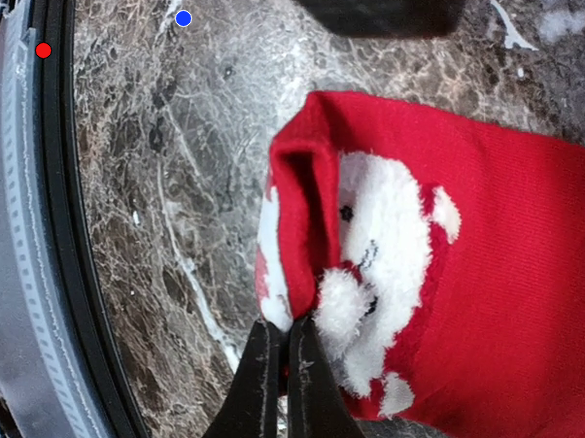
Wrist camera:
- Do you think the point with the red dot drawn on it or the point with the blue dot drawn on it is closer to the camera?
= point with the blue dot drawn on it
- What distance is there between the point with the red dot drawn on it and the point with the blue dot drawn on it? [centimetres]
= 13.7
